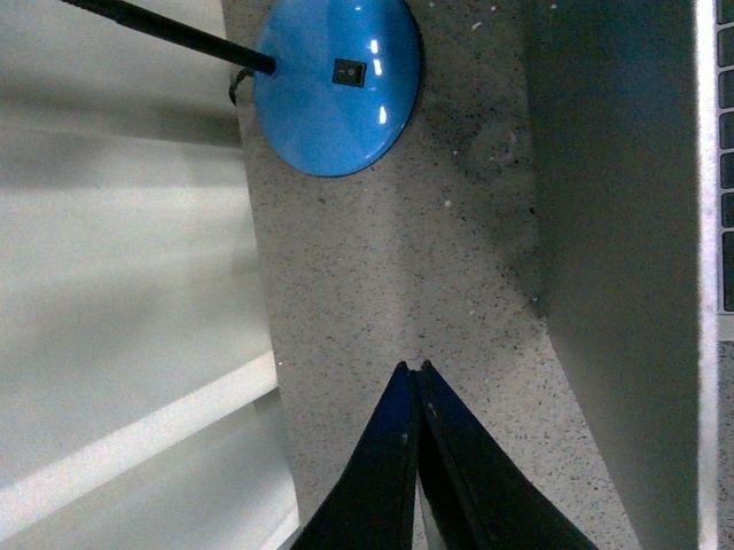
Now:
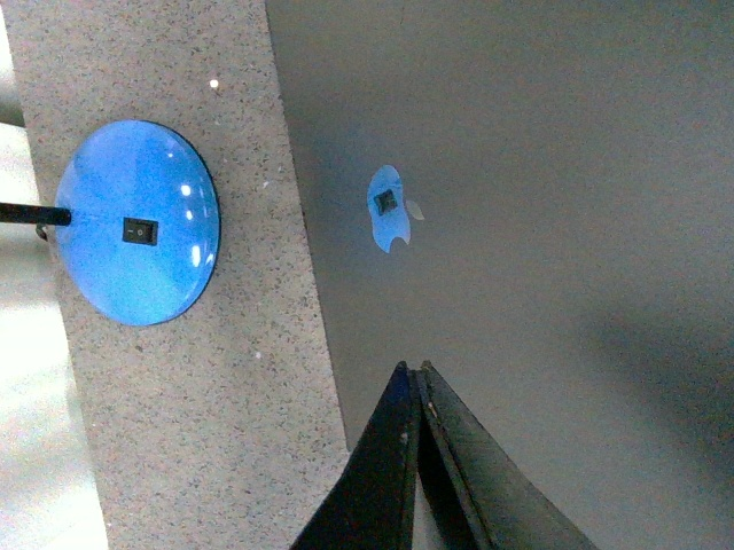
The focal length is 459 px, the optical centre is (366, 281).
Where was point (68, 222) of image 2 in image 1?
[272, 71]
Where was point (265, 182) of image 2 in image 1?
[475, 24]
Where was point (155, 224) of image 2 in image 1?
[364, 65]
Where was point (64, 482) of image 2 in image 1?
[245, 322]
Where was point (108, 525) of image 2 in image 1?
[278, 364]
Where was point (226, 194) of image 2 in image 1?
[429, 40]
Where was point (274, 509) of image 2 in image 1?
[447, 352]
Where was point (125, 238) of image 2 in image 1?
[335, 79]
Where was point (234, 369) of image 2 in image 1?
[420, 218]
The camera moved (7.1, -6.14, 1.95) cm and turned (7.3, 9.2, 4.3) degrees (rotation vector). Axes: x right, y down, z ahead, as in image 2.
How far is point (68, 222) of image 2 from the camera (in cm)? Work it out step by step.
Same point in image 1: (272, 71)
Lens distortion: small
Without the rotation = (272, 71) rotated by (-7.3, -9.2, -4.3) degrees = (185, 140)
Parallax in x = 185 − 68 = 117 px
Pixels from centre = 185 − 366 = -181 px
Depth = (focal length × move right − pixels from centre × move ahead) / parallax = (459 × 7.1 − (-181) × 1.95) / 117 = (3258.9 − (-352.95)) / 117 = 3611.85 / 117 = 30.9 cm
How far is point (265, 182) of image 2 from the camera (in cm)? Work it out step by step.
Same point in image 1: (475, 24)
Lens distortion: small
Without the rotation = (475, 24) rotated by (-7.3, -9.2, -4.3) degrees = (379, 96)
Parallax in x = 379 − 265 = 114 px
Pixels from centre = 379 − 366 = 13 px
Depth = (focal length × move right − pixels from centre × move ahead) / parallax = (459 × 7.1 − 13 × 1.95) / 114 = (3258.9 − 25.35) / 114 = 3233.55 / 114 = 28.4 cm
